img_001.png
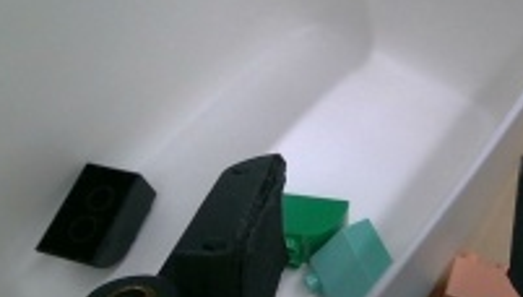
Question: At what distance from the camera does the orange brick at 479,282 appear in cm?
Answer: 22.6 centimetres.

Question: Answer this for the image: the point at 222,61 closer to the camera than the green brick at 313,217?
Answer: No.

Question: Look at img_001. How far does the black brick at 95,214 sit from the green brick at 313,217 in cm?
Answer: 10.0 centimetres.

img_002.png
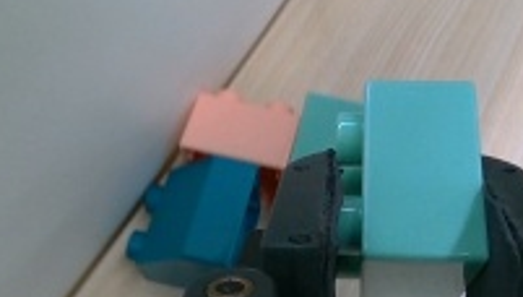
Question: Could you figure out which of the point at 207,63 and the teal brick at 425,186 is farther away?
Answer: The point at 207,63.

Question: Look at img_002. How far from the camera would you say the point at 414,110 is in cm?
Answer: 9.9 centimetres.

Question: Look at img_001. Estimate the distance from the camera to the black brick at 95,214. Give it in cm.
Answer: 27.3 centimetres.

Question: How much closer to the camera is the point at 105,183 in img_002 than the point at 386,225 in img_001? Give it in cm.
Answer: 11.1 centimetres.

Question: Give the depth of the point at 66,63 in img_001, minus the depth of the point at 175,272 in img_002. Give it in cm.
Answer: 9.1 centimetres.

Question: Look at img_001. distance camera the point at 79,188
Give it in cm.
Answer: 28.2 centimetres.

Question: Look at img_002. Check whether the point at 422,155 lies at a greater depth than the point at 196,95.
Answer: No.

